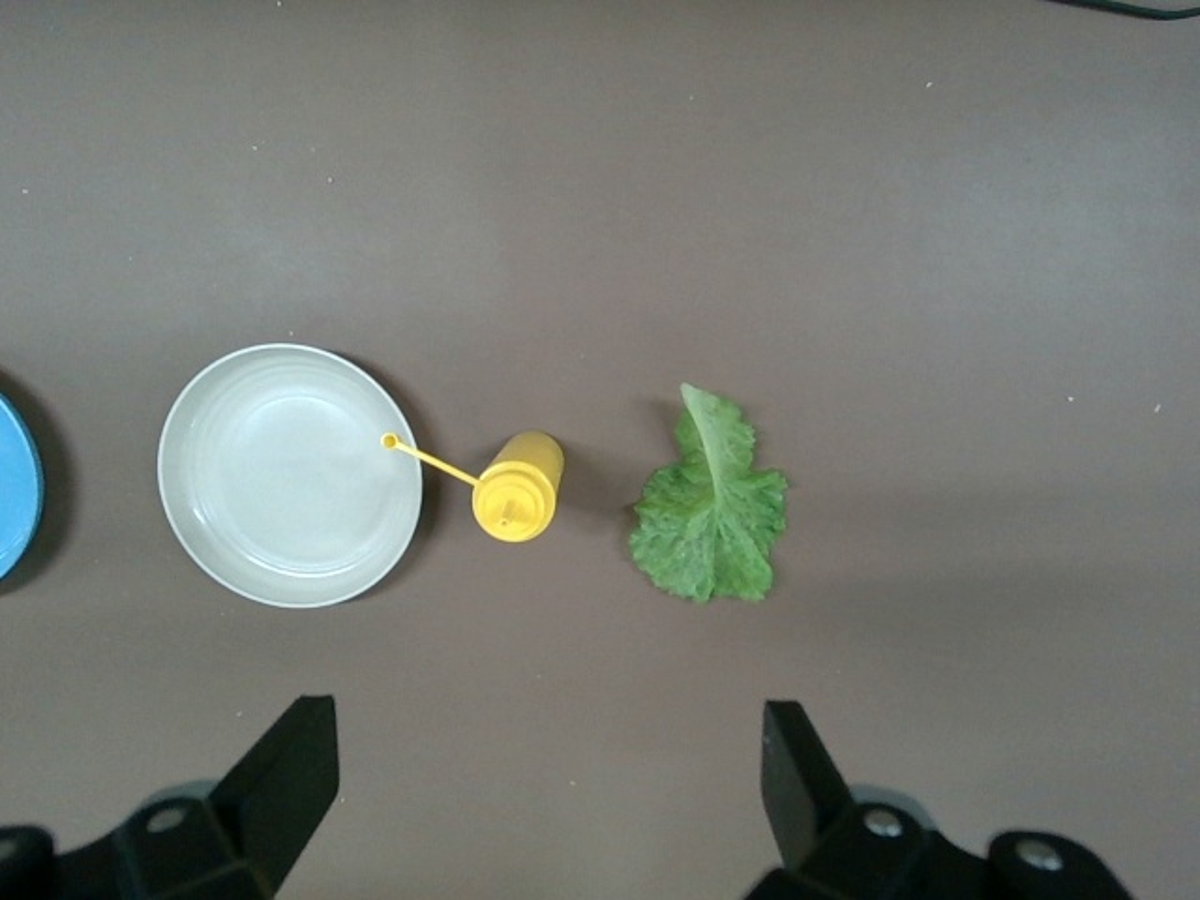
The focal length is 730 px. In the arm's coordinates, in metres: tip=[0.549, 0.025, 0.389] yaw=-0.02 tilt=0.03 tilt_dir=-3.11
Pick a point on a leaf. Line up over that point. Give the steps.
Leaf: pixel (709, 510)
Going straight down, the gripper lands at: (602, 471)
Error right in the image ≈ 0.078 m
Error up in the image ≈ -0.026 m
Image right, in the arm's axes = (cos(yaw), sin(yaw)) = (cos(-0.02), sin(-0.02)) = (1.000, -0.020)
Image up, in the arm's axes = (-sin(yaw), cos(yaw)) = (0.020, 1.000)
Move = error right × image right + error up × image up = 0.078 × (1.000, -0.020) + (-0.026) × (0.020, 1.000) = (0.077, -0.028) m
Goal = tip + move = (0.549, 0.025) + (0.077, -0.028) = (0.626, -0.003) m
Length of the move = √(0.077² + (-0.028)²) = 0.082 m
Lined up already (within 0.02 m)? 0.082 ≥ 0.02, so no
